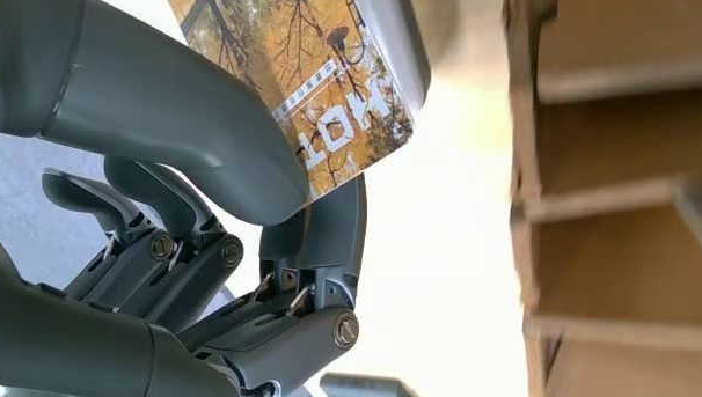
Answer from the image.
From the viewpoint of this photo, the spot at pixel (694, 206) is 8.3 centimeters away.
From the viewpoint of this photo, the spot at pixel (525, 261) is 10.9 centimeters away.
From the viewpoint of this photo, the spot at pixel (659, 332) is 10.4 centimeters away.
